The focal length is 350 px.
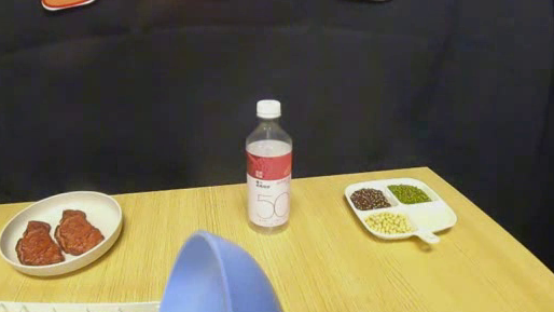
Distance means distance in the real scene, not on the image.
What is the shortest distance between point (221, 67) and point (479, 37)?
0.53 m

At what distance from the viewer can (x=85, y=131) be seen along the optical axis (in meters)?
0.59

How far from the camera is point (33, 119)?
21.92 inches

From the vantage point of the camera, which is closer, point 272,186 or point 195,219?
point 272,186

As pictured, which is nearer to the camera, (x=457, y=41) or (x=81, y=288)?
(x=81, y=288)

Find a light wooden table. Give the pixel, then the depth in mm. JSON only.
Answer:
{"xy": [518, 311], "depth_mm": 291}

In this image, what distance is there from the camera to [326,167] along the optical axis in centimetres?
69.1

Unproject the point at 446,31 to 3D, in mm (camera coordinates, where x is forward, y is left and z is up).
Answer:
(608, -340, 291)

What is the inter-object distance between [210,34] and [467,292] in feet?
1.86

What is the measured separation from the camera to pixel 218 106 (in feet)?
2.00

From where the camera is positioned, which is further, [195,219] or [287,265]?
[195,219]

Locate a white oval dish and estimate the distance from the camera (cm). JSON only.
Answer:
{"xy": [60, 230], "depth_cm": 42.6}

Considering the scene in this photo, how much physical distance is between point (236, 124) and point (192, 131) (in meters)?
0.08

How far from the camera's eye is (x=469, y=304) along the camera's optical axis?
0.32 meters

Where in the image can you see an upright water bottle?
(268, 165)

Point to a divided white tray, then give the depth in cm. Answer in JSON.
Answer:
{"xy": [400, 208], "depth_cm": 50.5}

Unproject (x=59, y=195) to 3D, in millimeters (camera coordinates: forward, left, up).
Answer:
(500, 356, -67)

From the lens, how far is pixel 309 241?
17.95 inches

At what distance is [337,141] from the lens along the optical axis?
2.204ft

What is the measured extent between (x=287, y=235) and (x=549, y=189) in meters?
0.67

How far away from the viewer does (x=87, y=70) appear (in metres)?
0.54
